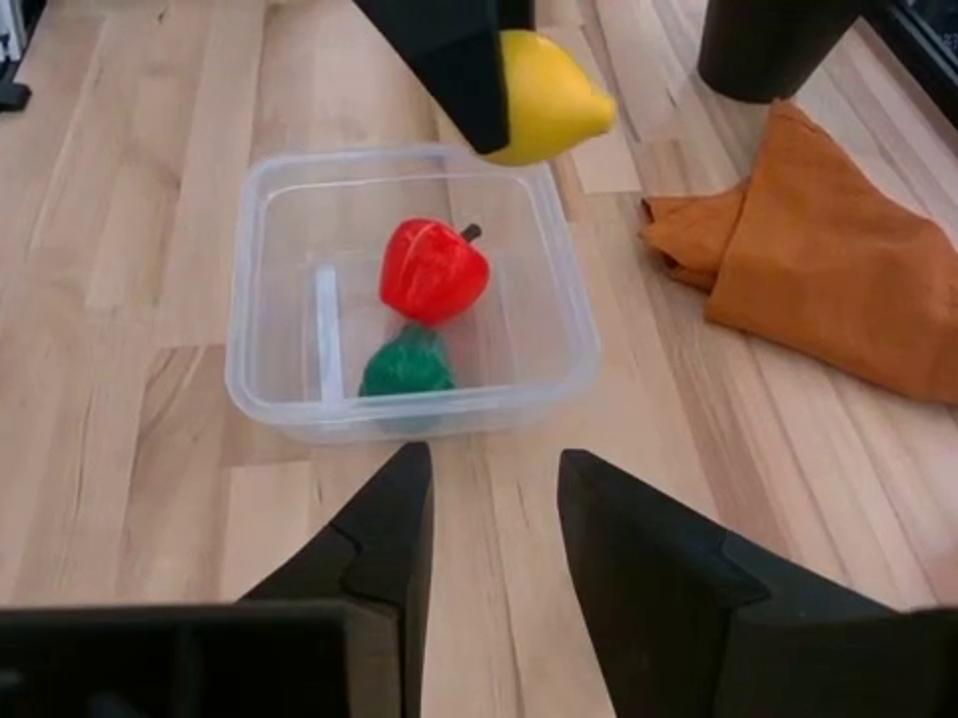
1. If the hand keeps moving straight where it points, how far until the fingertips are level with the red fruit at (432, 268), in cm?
Around 24.8 centimeters forward.
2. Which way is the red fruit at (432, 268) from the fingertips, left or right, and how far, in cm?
0.9 centimeters left or so.
